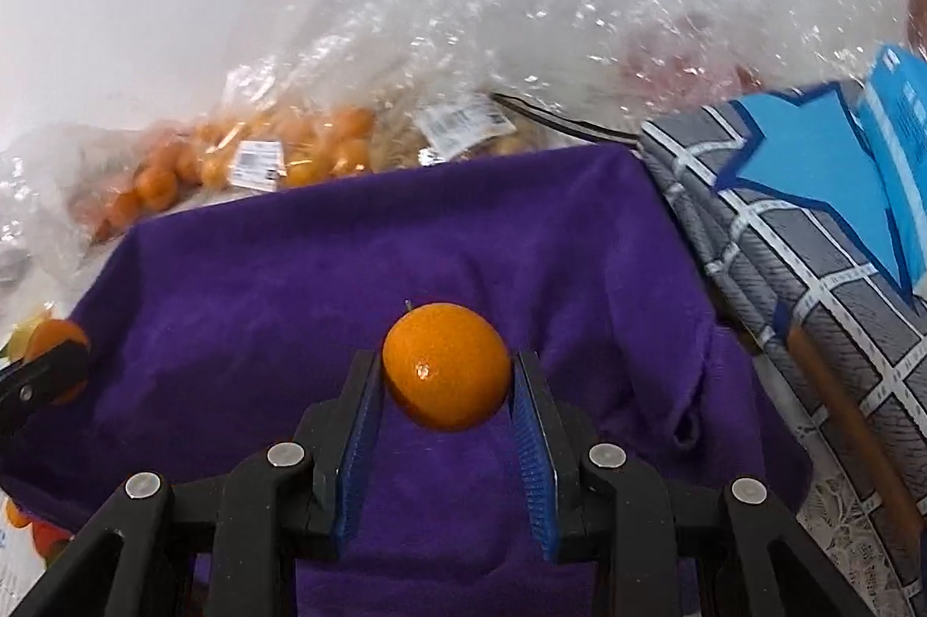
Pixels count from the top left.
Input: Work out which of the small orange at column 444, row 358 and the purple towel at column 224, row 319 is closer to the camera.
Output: small orange
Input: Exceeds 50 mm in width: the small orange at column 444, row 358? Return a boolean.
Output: False
